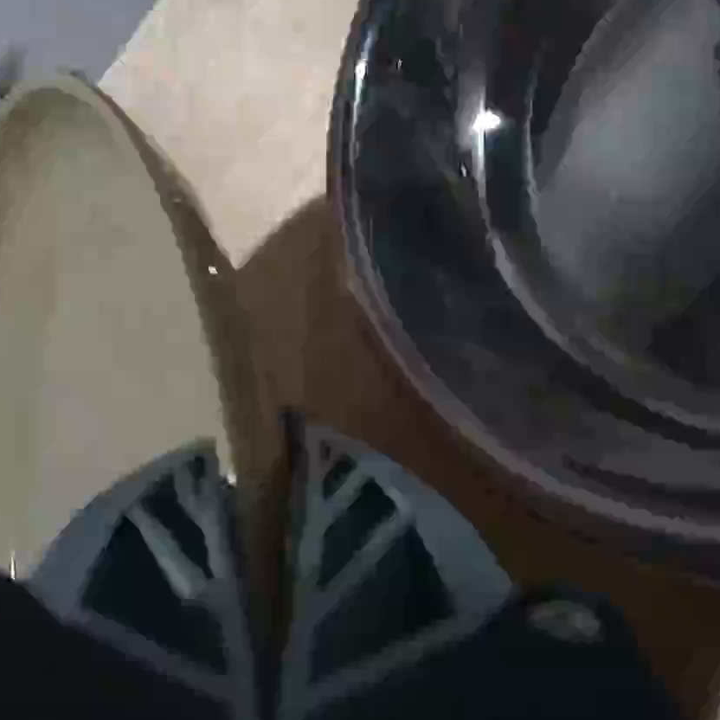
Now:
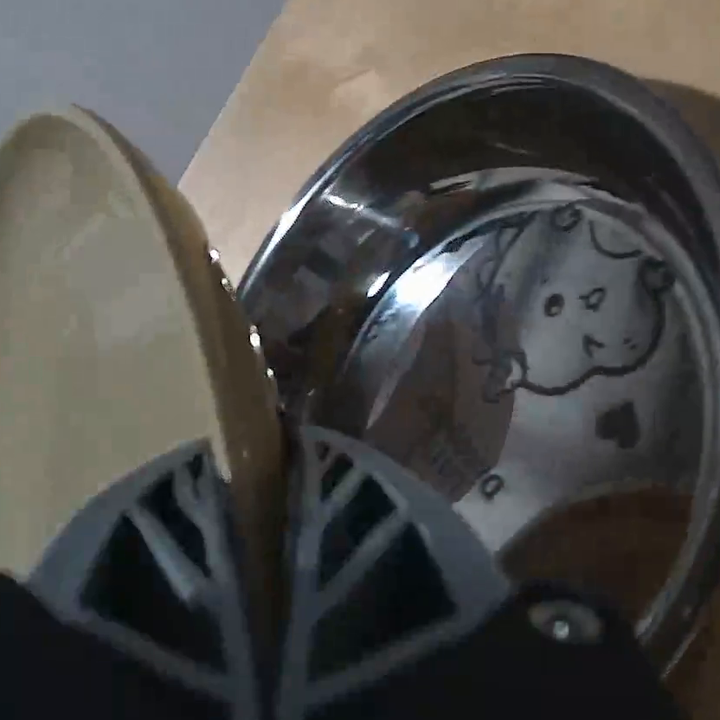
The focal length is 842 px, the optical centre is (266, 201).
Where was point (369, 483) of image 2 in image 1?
on the gripper
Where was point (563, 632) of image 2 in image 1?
on the gripper
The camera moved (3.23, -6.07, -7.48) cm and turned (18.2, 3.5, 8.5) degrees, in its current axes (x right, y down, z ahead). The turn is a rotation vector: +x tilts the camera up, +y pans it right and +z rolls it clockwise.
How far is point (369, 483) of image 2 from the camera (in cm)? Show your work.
In image 1: it moves with the camera, so can't triangulate
Depth ≈ 9.8 cm
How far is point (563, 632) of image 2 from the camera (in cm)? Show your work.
In image 1: it moves with the camera, so can't triangulate
Depth ≈ 7.0 cm
